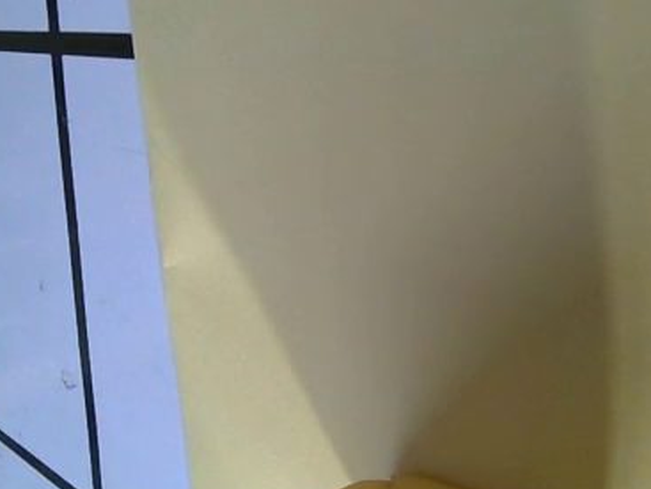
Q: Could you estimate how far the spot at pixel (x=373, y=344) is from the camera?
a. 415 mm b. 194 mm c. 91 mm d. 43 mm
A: c
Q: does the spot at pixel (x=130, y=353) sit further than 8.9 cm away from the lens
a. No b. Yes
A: b
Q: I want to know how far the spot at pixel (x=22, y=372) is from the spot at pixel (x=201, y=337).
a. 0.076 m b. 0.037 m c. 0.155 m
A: a
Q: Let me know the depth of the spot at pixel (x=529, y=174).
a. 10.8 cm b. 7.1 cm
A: b
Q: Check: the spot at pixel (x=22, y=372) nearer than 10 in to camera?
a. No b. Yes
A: b
